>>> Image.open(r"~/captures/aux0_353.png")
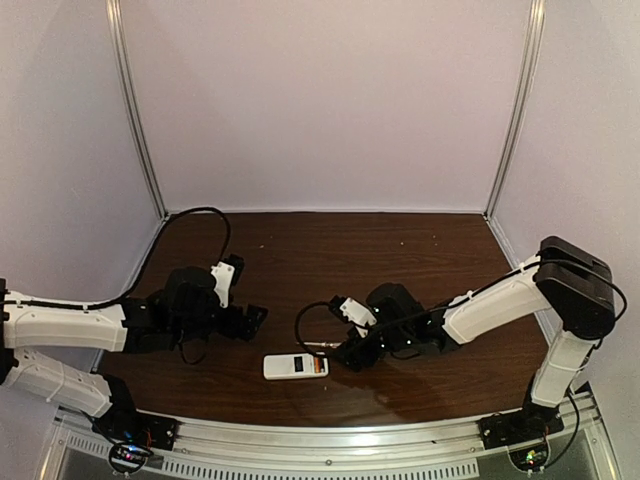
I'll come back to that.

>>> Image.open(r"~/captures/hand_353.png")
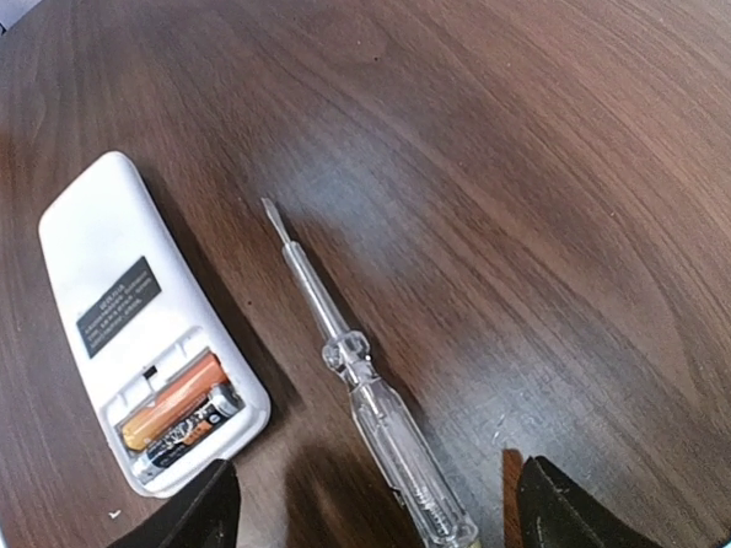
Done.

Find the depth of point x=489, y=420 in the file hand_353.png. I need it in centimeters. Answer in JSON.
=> {"result_cm": 11.0}
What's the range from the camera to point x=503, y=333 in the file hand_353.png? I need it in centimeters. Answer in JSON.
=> {"result_cm": 11.8}
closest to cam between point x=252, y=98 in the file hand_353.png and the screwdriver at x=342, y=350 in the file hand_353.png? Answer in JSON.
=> {"result": "screwdriver at x=342, y=350 in the file hand_353.png"}
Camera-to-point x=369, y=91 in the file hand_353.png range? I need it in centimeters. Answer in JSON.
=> {"result_cm": 15.9}
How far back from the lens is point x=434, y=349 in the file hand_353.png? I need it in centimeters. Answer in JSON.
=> {"result_cm": 12.0}
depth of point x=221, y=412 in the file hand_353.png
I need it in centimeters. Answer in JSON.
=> {"result_cm": 10.8}
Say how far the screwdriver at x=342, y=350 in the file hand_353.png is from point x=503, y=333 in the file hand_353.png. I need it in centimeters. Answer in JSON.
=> {"result_cm": 4.7}
